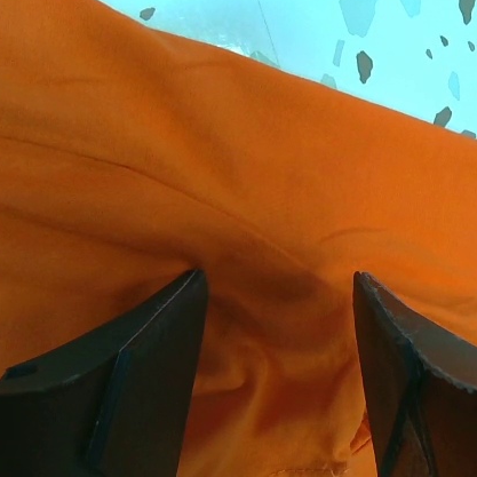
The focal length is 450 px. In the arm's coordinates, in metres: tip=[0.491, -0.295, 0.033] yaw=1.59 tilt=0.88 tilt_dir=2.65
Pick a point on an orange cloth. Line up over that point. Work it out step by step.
Orange cloth: pixel (113, 156)
Going straight down, the gripper lands at: (265, 273)
Error right in the picture ≈ -0.048 m
Error up in the picture ≈ 0.040 m
Picture right, in the arm's axes = (cos(yaw), sin(yaw)) = (cos(1.59), sin(1.59)) = (-0.019, 1.000)
Picture up, in the arm's axes = (-sin(yaw), cos(yaw)) = (-1.000, -0.019)
Move = error right × picture right + error up × picture up = -0.048 × (-0.019, 1.000) + 0.040 × (-1.000, -0.019) = (-0.039, -0.049) m
Target = tip + move = (0.491, -0.295) + (-0.039, -0.049) = (0.452, -0.344) m
Length of the move = √((-0.039)² + (-0.049)²) = 0.063 m
Lined up to begin with (within 0.02 m)? 0.063 ≥ 0.02, so no
